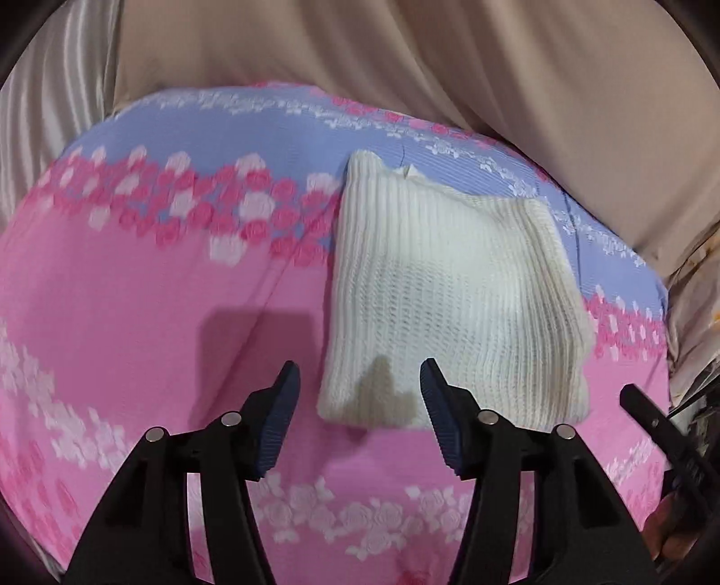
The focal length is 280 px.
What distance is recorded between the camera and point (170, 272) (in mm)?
208

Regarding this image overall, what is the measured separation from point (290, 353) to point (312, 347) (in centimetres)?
1.8

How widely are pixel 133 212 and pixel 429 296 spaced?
31.4 cm

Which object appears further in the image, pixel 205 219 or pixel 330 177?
pixel 330 177

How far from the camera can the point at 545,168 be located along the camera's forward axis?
0.424 m

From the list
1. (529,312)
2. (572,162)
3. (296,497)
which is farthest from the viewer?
(572,162)

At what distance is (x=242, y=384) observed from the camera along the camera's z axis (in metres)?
0.187

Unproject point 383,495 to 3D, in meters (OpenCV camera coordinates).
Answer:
(0.018, 0.156, 0.172)

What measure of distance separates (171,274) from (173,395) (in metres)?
0.107

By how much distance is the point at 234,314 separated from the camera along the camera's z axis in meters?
0.208

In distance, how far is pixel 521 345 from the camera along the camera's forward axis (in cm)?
19.4

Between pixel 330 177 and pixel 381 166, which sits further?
pixel 330 177

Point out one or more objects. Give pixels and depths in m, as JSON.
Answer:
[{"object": "folded white knit garment", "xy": [450, 306], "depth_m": 0.189}, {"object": "floral bedspread", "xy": [135, 292], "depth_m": 0.190}]

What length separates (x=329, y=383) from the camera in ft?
0.579

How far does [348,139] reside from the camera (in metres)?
0.322

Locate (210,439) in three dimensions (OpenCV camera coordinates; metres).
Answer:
(-0.042, 0.042, 0.063)

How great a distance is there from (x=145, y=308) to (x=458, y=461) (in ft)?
0.813

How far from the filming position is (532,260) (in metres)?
0.226
